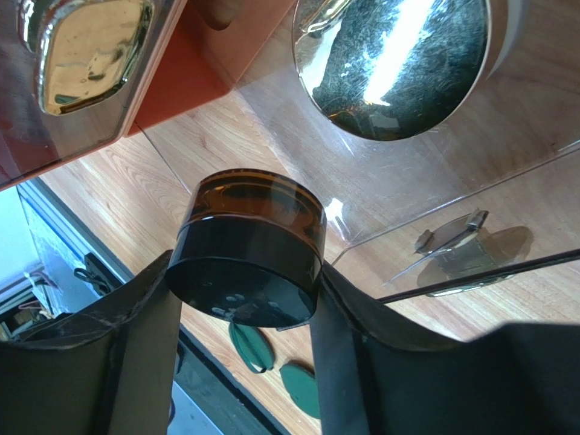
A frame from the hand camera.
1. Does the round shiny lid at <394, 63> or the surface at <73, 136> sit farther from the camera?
The farther one is the surface at <73, 136>.
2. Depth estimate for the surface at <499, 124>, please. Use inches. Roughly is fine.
Looks like 6 in.
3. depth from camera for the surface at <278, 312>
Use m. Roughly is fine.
About 0.12 m.
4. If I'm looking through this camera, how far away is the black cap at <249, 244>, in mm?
Estimated at 107 mm.
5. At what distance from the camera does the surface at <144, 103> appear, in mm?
Around 174 mm.
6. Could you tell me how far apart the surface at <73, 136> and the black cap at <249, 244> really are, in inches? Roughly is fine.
Somewhere around 3 in.
